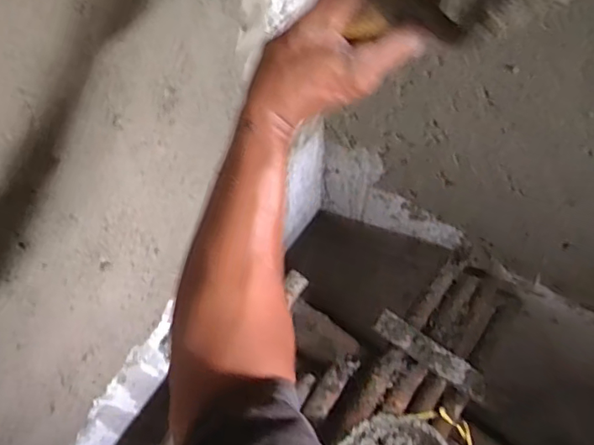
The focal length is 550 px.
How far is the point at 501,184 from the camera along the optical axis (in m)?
1.100

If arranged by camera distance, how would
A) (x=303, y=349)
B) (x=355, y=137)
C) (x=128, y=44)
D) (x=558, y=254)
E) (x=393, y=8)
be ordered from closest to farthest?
(x=393, y=8) < (x=128, y=44) < (x=558, y=254) < (x=355, y=137) < (x=303, y=349)

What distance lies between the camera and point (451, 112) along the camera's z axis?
100.8 centimetres

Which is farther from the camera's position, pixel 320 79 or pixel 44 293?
pixel 44 293

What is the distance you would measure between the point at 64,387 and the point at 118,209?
0.375m

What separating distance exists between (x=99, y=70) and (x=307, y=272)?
67.20 inches

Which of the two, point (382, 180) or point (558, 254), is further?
point (382, 180)

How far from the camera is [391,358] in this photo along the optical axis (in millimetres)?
1343

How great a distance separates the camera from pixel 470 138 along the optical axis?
104.1 centimetres

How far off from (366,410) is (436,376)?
0.205 m

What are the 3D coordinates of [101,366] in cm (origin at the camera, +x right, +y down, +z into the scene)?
(-35.7, 26.3, 100.5)

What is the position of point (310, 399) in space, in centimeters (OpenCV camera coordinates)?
(3.5, 45.7, 141.6)

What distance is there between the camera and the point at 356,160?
1409 mm

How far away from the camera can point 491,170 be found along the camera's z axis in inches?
42.67

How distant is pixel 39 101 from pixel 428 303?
1065 millimetres

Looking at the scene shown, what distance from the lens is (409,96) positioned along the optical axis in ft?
3.453

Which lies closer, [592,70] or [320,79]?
[320,79]

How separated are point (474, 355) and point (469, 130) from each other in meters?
0.614

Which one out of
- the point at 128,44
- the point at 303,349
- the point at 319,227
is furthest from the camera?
the point at 319,227

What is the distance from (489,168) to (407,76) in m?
0.250

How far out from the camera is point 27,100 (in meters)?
0.520

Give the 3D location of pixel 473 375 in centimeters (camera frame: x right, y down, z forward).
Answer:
(40.9, 35.5, 126.6)

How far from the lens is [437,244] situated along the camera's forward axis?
1.473 metres
